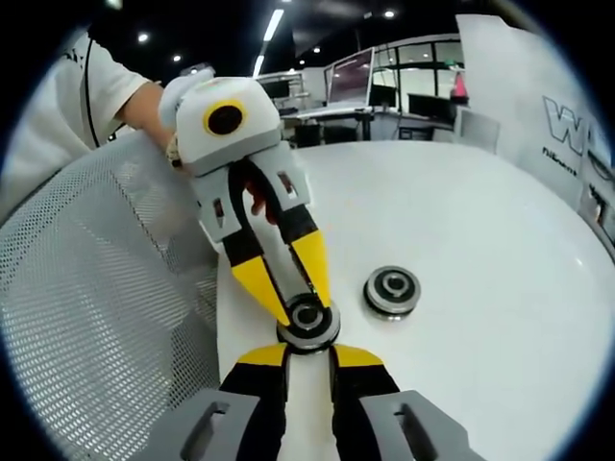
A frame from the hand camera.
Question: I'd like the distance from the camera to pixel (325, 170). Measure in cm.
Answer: 38.8 cm

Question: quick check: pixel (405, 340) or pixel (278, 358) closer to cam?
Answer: pixel (278, 358)

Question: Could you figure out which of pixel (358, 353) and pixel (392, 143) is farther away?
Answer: pixel (392, 143)

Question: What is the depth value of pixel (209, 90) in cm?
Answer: 9.1 cm

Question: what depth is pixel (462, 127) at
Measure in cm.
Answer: 115.9 cm

